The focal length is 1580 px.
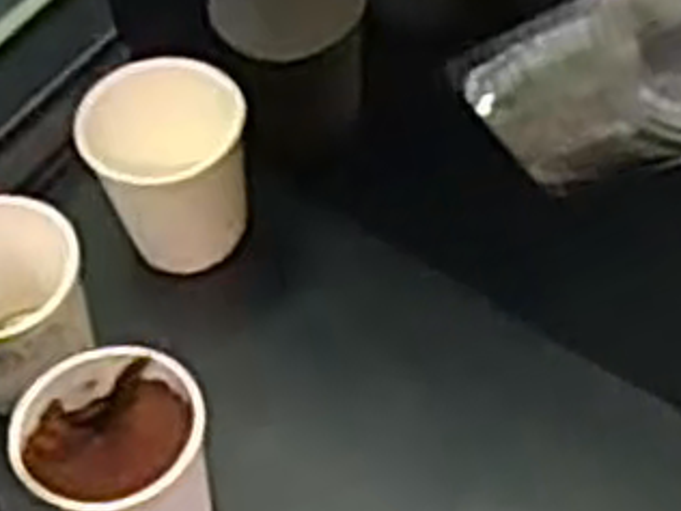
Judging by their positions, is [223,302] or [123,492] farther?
[223,302]

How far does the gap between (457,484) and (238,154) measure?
0.183 metres

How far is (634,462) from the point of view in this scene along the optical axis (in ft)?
2.077

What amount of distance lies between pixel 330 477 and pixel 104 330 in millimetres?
121

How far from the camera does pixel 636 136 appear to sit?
564 mm

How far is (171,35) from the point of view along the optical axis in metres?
0.751

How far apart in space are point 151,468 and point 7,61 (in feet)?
1.001

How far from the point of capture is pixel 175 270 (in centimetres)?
71.5

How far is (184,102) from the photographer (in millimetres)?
684

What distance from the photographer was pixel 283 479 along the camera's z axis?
0.676 metres

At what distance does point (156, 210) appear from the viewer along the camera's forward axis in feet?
2.326

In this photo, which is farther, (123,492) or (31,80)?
(31,80)

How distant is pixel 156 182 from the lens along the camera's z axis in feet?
2.213

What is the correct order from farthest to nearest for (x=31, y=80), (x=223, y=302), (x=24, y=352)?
(x=31, y=80)
(x=223, y=302)
(x=24, y=352)

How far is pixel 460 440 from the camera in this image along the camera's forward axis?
2.133ft

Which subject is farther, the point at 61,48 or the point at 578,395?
the point at 61,48

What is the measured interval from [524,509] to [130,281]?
8.11 inches

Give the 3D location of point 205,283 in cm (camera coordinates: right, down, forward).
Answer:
(-6.1, 1.3, 72.0)

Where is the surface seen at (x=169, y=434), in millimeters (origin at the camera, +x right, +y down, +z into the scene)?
(-65, 68, 603)

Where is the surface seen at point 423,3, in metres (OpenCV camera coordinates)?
(0.040, -0.122, 0.764)

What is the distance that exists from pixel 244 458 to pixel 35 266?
0.131m

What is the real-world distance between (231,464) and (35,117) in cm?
20.7

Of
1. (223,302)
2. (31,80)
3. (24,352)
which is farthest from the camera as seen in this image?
(31,80)
